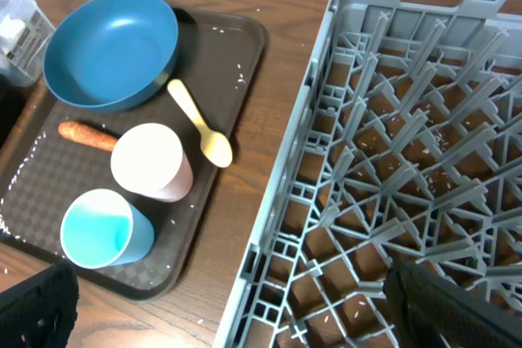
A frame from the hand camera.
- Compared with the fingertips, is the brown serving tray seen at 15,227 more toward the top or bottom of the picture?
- Top.
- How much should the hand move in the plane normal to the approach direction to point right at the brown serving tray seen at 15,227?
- Left by 28.3 cm, then down by 16.9 cm.
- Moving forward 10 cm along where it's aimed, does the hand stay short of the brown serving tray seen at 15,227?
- Yes.
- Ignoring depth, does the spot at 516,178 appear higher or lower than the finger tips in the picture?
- Higher.
